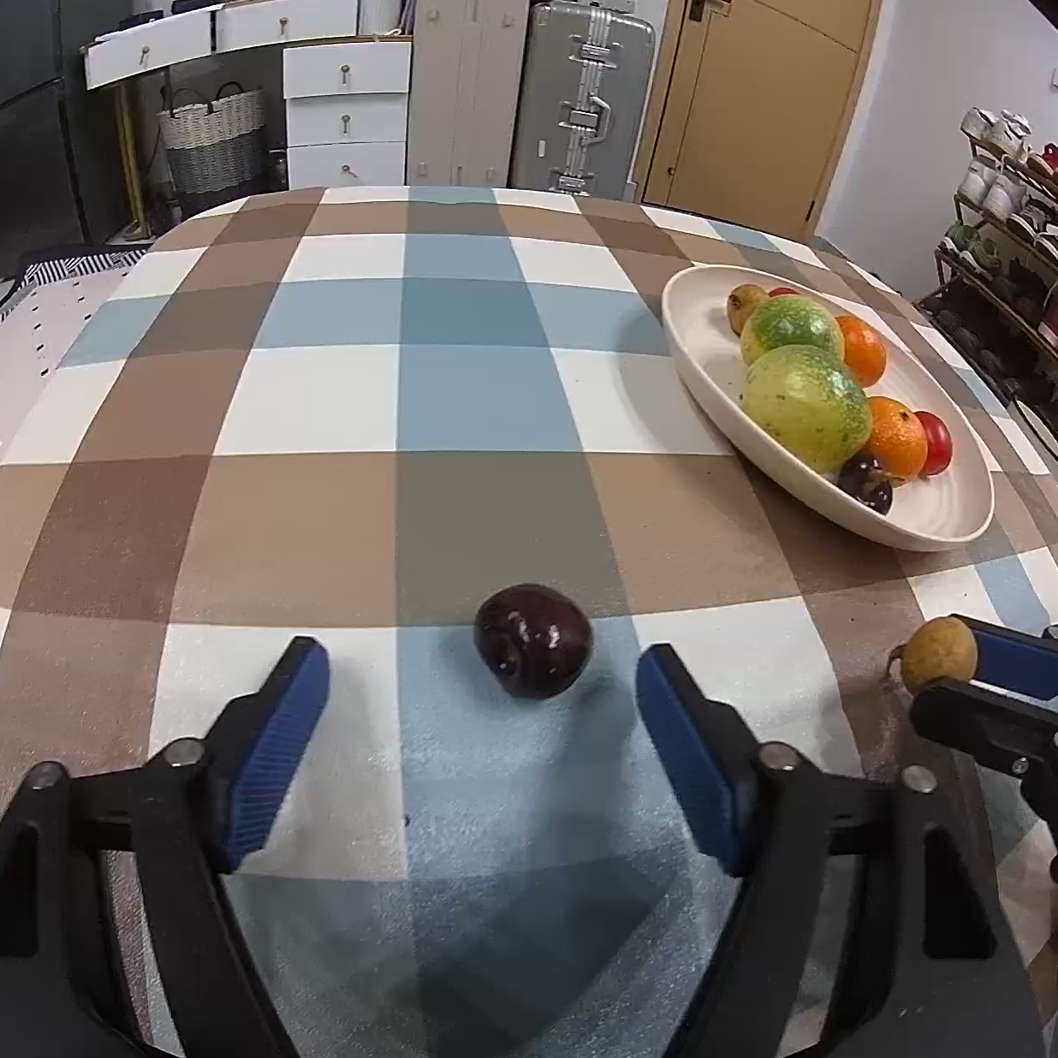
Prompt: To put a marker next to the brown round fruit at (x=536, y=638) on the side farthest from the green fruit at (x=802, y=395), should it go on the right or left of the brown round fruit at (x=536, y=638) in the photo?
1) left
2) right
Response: 1

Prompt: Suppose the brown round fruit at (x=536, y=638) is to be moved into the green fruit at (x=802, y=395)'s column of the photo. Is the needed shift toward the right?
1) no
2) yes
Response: 2

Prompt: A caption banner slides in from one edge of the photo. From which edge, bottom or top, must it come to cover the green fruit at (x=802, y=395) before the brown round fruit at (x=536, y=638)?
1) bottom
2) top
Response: 2

